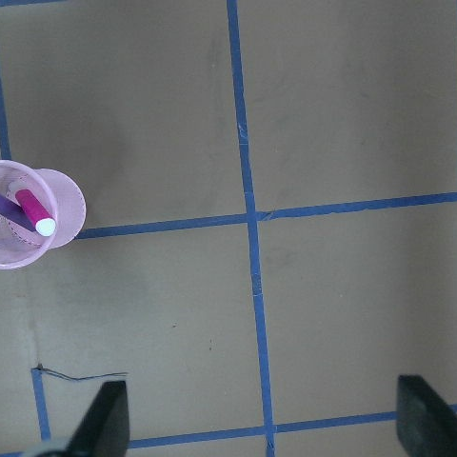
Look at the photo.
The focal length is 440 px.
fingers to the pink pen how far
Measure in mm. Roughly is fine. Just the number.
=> 270
